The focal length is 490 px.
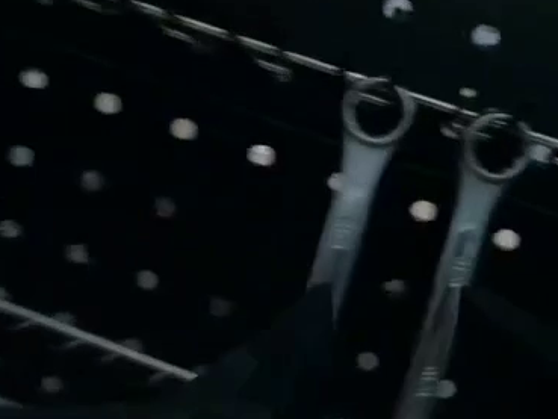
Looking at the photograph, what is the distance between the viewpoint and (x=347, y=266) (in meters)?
0.169

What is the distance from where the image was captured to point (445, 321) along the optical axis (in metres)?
0.159

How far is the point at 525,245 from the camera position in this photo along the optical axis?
16.9 cm

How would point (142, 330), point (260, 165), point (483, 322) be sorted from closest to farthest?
point (483, 322) < point (260, 165) < point (142, 330)

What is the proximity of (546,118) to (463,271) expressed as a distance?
0.061m

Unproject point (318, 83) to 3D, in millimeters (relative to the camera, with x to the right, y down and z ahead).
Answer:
(15, -46, 179)

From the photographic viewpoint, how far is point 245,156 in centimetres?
19.1

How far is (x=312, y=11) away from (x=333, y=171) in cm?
5.8

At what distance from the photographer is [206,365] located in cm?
21.0

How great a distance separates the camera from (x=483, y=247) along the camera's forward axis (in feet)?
0.564

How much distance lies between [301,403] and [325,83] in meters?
0.130

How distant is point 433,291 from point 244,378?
11.8 cm

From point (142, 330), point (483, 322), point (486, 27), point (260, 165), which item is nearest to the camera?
point (483, 322)

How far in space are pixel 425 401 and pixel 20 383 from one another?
0.599 feet

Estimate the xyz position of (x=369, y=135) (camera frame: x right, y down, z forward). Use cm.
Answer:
(3.2, -2.6, 16.9)

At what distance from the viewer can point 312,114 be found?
0.182 m

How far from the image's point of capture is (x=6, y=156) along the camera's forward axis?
0.708 ft

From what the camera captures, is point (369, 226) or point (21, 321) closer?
point (369, 226)

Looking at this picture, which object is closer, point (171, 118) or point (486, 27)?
point (486, 27)

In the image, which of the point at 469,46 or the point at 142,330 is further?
the point at 142,330

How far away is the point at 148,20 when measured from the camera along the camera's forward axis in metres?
0.192

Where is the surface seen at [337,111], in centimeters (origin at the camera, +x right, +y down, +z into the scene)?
(2.2, -3.6, 17.9)

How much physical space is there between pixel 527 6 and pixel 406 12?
4.1 cm
